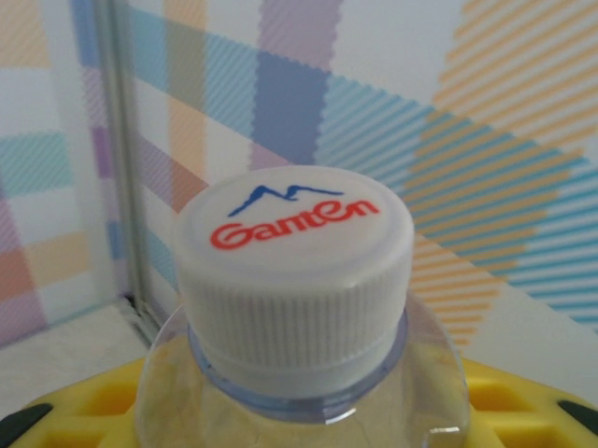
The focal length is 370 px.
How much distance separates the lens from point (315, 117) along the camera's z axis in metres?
0.309

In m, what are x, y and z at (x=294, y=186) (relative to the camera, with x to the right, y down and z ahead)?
(0.000, -0.009, 0.083)

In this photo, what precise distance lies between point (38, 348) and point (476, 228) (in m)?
0.692

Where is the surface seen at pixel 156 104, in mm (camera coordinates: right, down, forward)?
(-189, -166, 501)

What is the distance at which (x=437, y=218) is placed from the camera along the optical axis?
0.854ft

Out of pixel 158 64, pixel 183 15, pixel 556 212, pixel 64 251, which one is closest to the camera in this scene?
pixel 556 212

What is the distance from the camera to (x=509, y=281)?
238 millimetres

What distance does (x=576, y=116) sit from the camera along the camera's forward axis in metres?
0.187

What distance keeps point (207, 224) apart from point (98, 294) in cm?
74.7

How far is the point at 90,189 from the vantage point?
600mm

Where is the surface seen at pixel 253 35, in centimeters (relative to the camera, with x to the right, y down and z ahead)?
(-3.7, -17.3, 33.2)

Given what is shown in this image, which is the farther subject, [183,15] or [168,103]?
[168,103]

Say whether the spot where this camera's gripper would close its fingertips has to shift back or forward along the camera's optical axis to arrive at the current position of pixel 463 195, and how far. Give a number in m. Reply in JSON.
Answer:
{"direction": "forward", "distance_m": 0.149}

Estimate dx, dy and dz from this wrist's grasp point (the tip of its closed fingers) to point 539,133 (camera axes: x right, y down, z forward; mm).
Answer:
(134, -85, 108)

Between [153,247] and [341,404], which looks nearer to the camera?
[341,404]

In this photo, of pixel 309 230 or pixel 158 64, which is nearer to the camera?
pixel 309 230

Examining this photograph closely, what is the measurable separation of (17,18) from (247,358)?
1.839 ft

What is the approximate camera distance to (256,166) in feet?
1.270

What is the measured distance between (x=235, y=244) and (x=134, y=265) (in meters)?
0.712

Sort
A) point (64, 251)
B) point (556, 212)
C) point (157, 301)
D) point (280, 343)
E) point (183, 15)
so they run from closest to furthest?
point (280, 343) → point (556, 212) → point (183, 15) → point (64, 251) → point (157, 301)

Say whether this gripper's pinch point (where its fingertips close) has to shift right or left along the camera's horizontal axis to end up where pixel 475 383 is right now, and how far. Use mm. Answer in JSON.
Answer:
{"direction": "right", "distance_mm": 33}

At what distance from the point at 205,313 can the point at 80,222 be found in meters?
0.650

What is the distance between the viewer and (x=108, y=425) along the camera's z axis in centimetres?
5.7

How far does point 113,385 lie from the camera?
0.071m

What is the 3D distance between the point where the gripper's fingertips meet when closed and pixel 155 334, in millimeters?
663

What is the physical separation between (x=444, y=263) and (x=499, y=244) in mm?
42

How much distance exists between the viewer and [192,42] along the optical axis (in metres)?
0.400
